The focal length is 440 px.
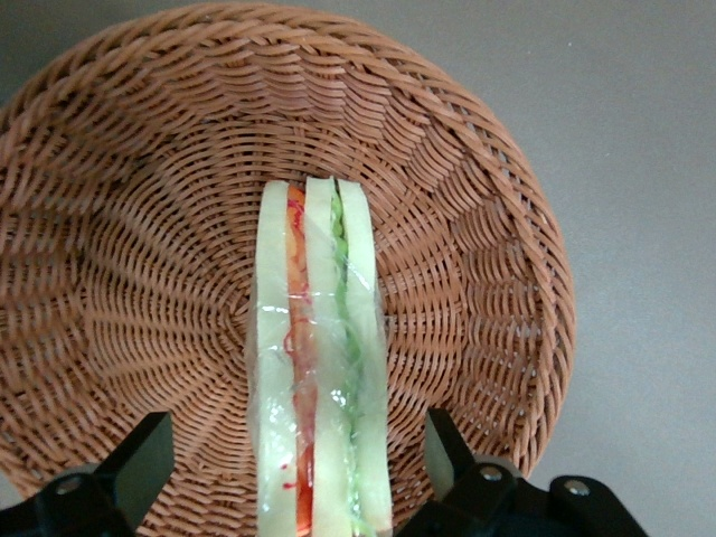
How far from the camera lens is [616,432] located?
26.4 cm

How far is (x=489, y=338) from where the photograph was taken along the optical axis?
22.7 centimetres

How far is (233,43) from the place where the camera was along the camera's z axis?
178mm

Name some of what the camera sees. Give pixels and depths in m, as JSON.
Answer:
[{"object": "sandwich", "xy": [319, 370], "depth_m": 0.158}]

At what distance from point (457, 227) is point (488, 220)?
0.078 ft

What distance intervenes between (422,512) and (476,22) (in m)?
0.226

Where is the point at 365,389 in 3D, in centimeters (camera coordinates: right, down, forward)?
(0.2, 4.3, 16.1)

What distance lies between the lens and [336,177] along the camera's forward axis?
0.734 ft

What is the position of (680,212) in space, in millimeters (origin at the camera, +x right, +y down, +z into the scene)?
(175, -34, 236)

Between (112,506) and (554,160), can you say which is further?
(554,160)

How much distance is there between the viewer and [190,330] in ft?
0.789

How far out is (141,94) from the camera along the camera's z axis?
194mm

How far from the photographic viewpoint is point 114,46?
175mm

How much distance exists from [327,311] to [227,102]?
0.386 feet

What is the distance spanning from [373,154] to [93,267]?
0.538 ft

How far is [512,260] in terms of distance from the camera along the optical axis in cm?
19.9

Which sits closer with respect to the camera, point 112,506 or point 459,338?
point 112,506

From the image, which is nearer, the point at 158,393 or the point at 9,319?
the point at 9,319
